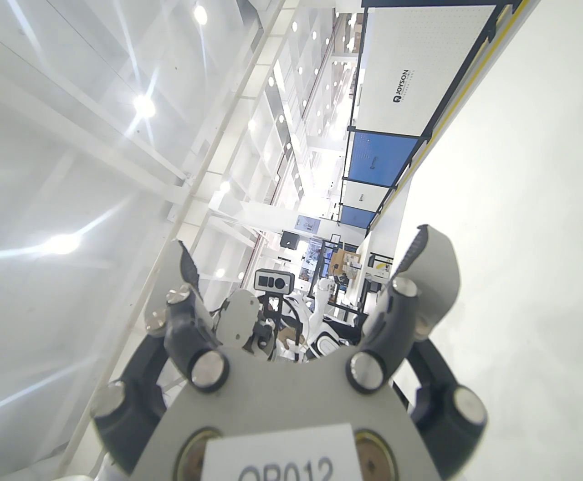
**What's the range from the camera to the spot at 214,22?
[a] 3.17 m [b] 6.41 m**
[b]

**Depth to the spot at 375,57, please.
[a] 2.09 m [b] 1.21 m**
[a]

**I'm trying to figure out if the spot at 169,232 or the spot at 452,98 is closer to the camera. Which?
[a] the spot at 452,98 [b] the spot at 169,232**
[a]

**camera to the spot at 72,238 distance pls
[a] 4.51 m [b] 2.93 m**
[a]

